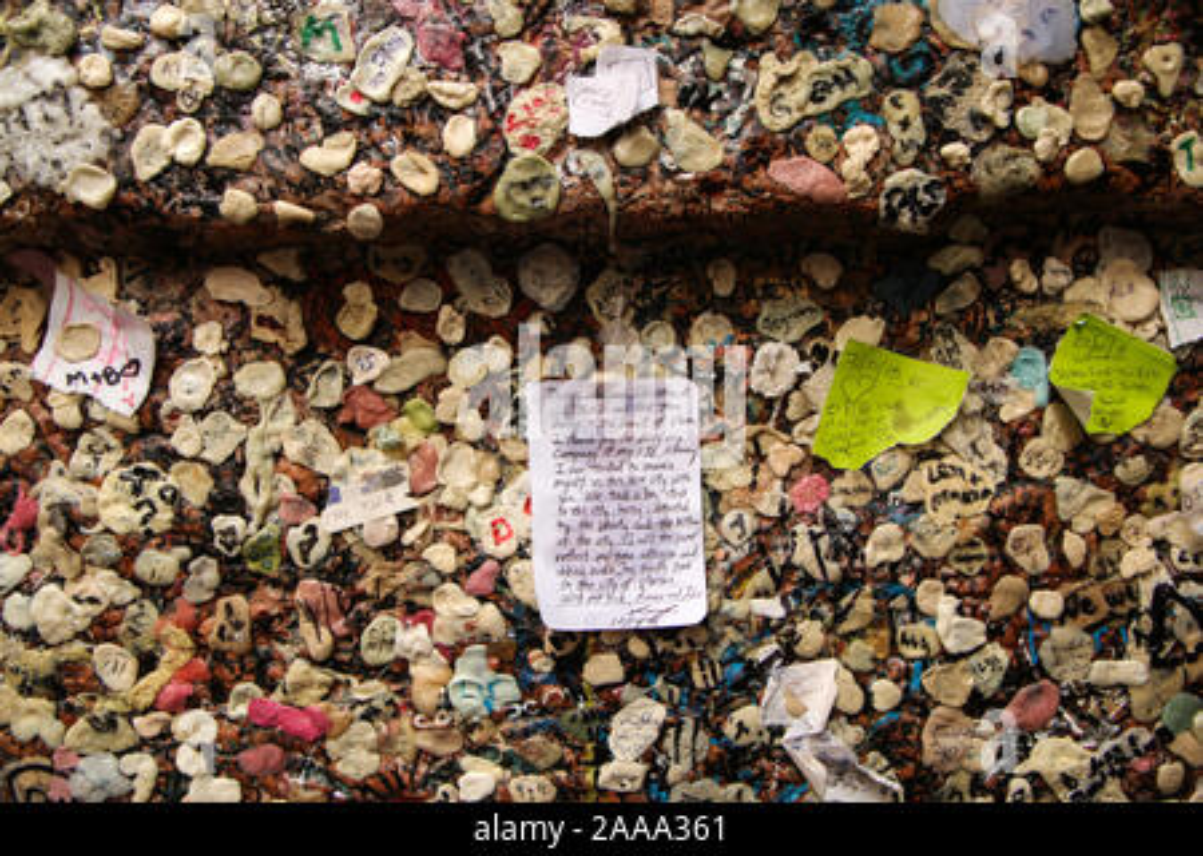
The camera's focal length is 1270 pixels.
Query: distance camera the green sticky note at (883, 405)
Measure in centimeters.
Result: The camera is 72.7 cm from the green sticky note at (883, 405).
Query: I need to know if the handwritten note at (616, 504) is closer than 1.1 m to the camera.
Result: yes
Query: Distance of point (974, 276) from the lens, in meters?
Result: I'd estimate 0.722 m.
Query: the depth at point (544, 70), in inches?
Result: That's 26.7 in.
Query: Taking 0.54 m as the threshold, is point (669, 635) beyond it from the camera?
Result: yes
